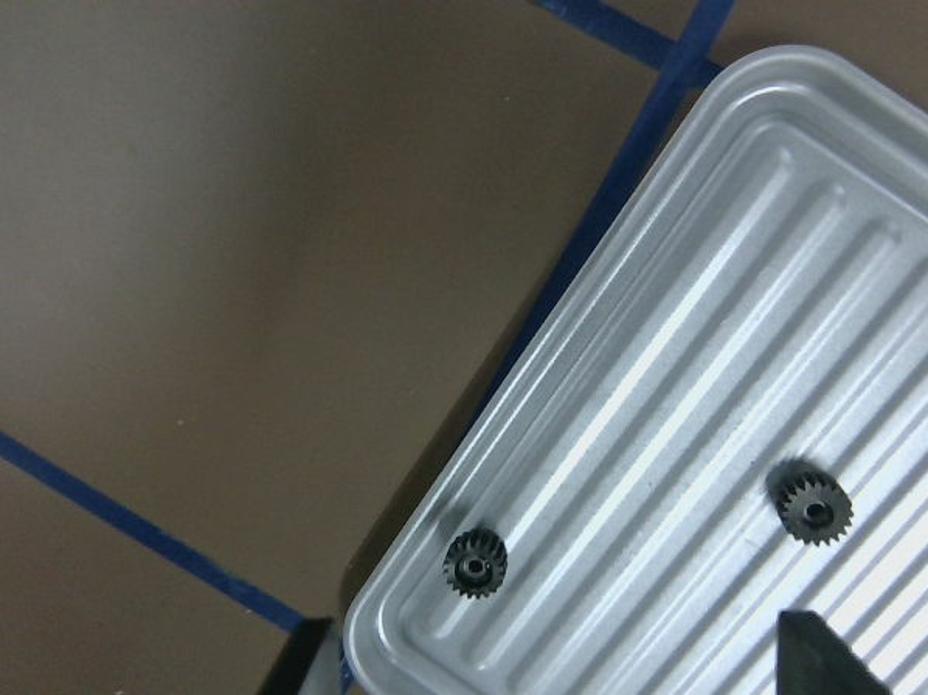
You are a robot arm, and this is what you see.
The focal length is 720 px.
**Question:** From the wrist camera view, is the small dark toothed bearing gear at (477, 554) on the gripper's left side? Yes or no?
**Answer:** Yes.

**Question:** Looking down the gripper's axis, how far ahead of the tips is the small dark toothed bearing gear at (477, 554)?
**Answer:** 8.7cm.

